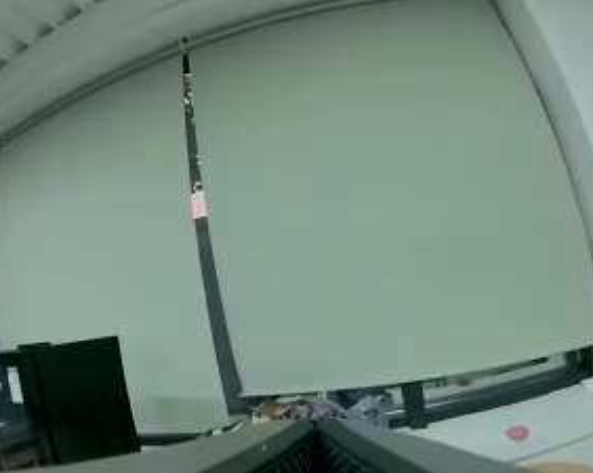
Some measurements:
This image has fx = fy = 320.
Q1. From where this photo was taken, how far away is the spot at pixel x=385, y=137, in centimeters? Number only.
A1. 141.4

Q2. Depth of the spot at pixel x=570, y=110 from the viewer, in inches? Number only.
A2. 43.7

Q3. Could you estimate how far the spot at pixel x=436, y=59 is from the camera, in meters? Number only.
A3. 1.426

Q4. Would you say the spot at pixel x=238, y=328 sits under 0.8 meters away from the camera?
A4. No.

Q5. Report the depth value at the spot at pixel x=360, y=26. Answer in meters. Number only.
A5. 1.555

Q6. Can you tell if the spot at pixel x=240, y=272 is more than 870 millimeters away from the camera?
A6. Yes.

